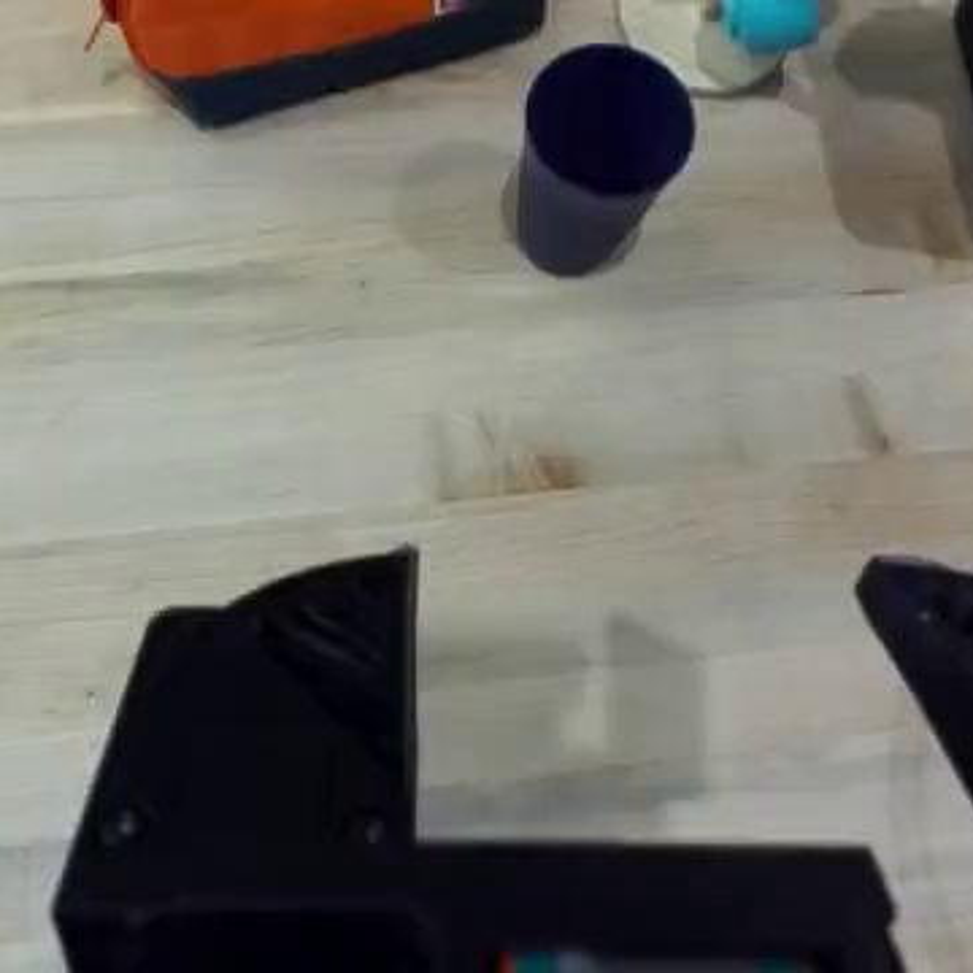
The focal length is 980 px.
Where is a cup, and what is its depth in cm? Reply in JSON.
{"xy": [606, 158], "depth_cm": 50.3}
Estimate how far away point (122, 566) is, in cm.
48.4
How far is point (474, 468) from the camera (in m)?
0.50
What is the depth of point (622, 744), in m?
0.48
